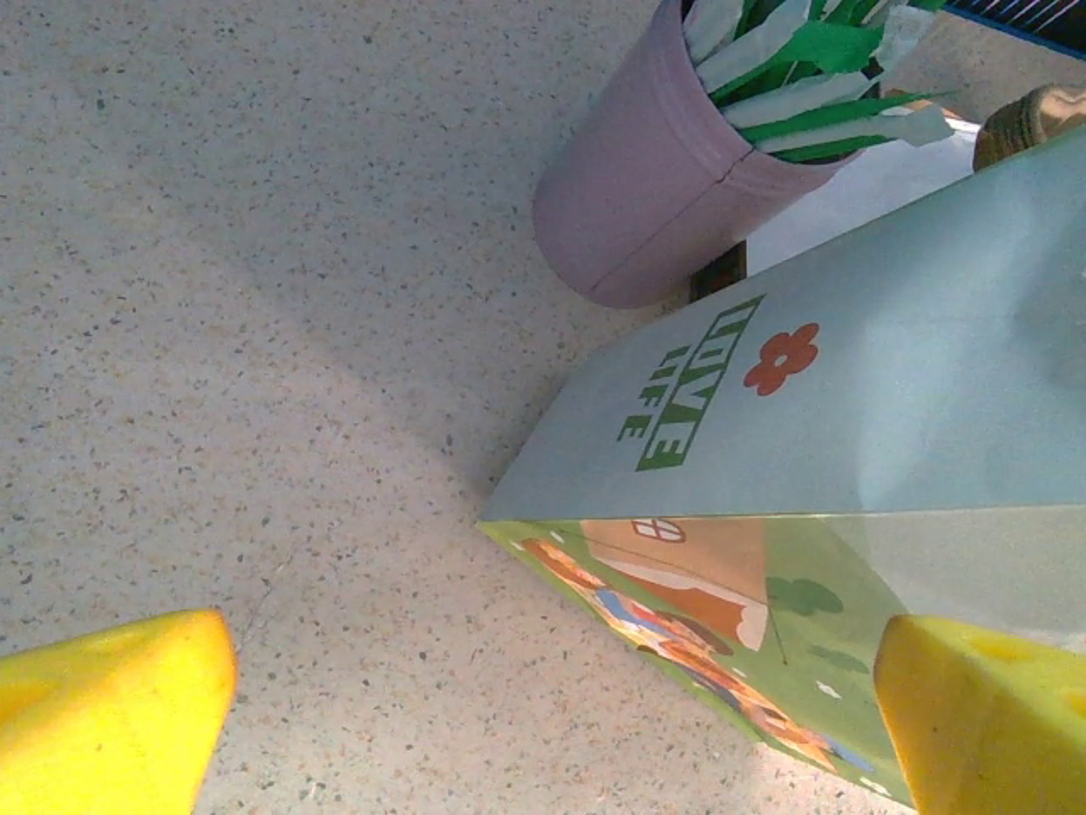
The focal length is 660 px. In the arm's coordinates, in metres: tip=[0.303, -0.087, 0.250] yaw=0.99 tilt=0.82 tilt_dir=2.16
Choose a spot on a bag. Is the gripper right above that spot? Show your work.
Bag: at (849, 391)
Spot straight below the gripper: (358, 603)
Gap right in the image: about 0.071 m
Gap up in the image: about 0.049 m
Image right, in the arm's axes = (cos(yaw), sin(yaw)) = (cos(0.99), sin(0.99)) = (0.549, 0.836)
Image up, in the arm's axes = (-sin(yaw), cos(yaw)) = (-0.836, 0.549)
Move = gap right * image right + gap up * image up = 0.071 * (0.549, 0.836) + 0.049 * (-0.836, 0.549) = (-0.002, 0.086) m
New position = tip + move = (0.303, -0.087) + (-0.002, 0.086) = (0.301, -0.001) m
Length of the move = sqrt((-0.002)^2 + 0.086^2) = 0.086 m
Lined up (within 0.02 m)? 0.086 >= 0.02, so no
